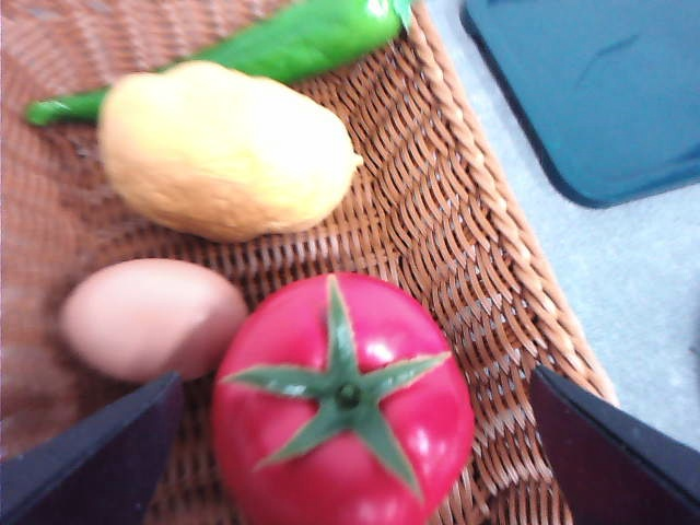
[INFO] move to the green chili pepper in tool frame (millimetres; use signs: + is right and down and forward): [-20, -86, 124]
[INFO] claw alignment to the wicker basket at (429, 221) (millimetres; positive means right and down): [29, -14]
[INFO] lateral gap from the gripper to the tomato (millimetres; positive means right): -5
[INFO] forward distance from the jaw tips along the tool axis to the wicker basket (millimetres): 97
